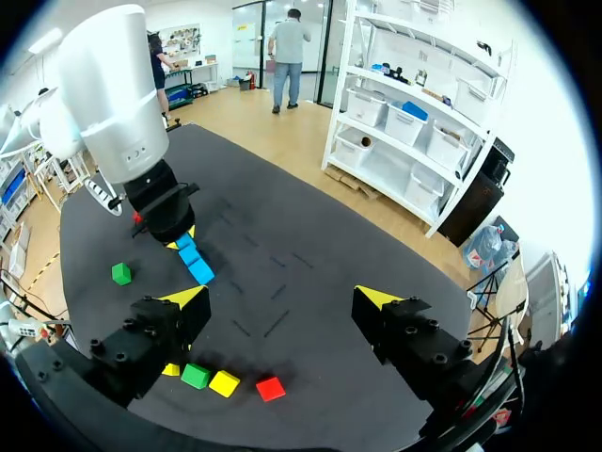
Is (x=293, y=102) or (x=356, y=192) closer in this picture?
(x=356, y=192)

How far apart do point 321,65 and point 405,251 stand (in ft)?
10.611

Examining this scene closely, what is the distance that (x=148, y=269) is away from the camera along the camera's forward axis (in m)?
0.310

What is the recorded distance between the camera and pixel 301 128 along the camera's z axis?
227.7 cm

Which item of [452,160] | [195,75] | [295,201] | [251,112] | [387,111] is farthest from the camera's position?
[195,75]

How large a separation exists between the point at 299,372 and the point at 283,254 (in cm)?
21.1

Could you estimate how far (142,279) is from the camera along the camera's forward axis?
0.967 ft

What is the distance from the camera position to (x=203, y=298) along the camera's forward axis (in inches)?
4.11

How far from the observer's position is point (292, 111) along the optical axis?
8.712 feet

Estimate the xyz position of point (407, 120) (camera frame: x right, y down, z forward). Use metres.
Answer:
(0.760, -0.638, 0.991)

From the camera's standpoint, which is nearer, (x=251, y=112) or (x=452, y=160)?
(x=452, y=160)

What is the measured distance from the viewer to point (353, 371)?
22.9cm

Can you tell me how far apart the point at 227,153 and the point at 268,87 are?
3.741 m

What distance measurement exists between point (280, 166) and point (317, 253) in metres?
1.473

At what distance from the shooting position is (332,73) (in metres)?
2.472

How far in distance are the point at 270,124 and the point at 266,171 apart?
2.071 m

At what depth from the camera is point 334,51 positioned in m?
2.164

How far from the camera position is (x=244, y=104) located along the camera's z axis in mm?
2798

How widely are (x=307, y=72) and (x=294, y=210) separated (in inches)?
140.68

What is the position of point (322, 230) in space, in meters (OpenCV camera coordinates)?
(0.068, 0.022, 0.406)

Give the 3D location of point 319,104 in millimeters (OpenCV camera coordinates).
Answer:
(517, -1970, 2957)

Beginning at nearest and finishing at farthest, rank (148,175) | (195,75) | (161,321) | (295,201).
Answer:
(161,321), (148,175), (295,201), (195,75)

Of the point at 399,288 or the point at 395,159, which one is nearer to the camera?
the point at 399,288
